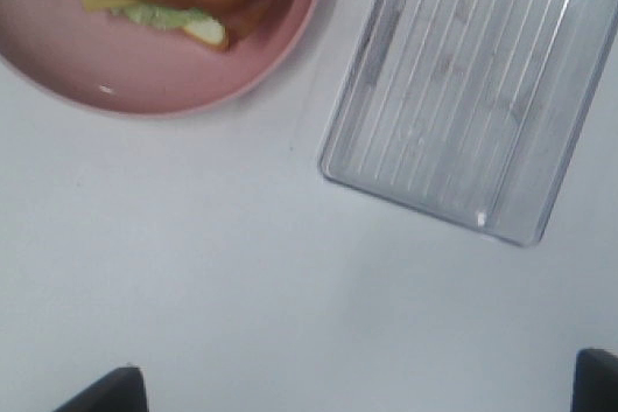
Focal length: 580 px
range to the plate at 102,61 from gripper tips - 12 in.
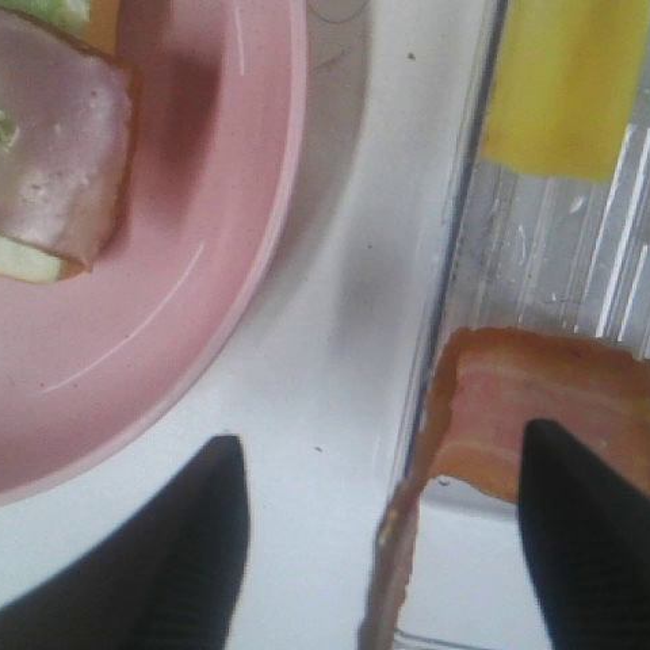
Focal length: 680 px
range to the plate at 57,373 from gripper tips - 4 in.
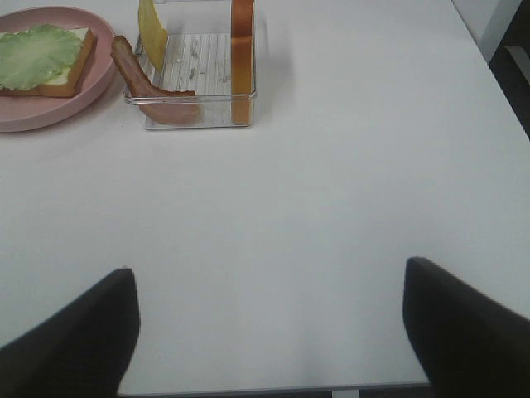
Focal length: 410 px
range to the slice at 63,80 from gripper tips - 17 in.
